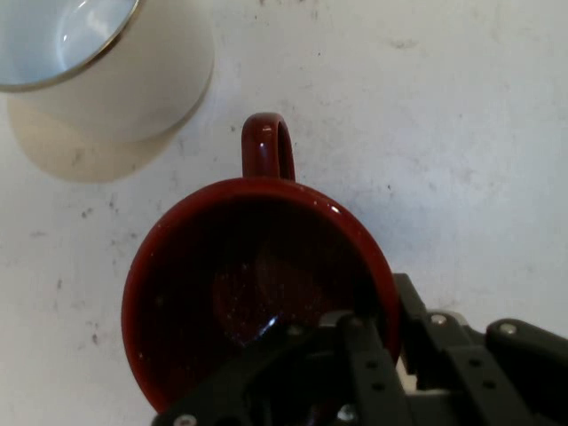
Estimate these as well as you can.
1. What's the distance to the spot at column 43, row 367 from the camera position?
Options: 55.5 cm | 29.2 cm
29.2 cm
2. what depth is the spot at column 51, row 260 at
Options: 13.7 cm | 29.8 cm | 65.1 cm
29.8 cm
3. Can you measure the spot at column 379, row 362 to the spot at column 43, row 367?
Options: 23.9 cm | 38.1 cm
23.9 cm
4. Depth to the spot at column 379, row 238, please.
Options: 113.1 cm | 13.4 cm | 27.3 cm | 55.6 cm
27.3 cm
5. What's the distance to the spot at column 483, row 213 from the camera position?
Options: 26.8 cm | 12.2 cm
26.8 cm
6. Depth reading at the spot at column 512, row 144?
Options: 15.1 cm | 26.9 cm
26.9 cm
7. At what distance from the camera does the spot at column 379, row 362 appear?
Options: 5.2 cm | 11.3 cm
11.3 cm
